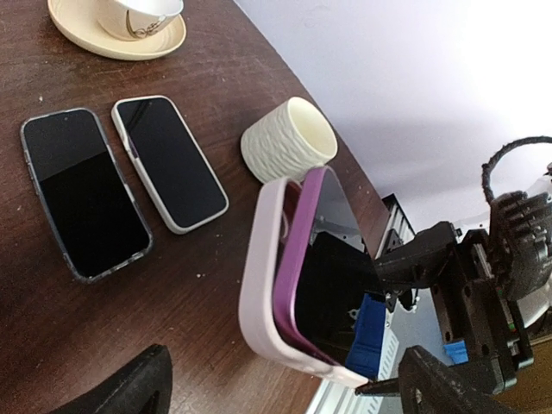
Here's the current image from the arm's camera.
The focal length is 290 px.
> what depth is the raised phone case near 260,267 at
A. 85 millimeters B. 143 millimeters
A
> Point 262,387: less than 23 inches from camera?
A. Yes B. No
A
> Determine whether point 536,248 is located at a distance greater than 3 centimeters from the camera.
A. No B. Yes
B
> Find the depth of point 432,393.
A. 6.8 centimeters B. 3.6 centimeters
A
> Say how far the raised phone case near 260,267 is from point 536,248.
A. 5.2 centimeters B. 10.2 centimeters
B
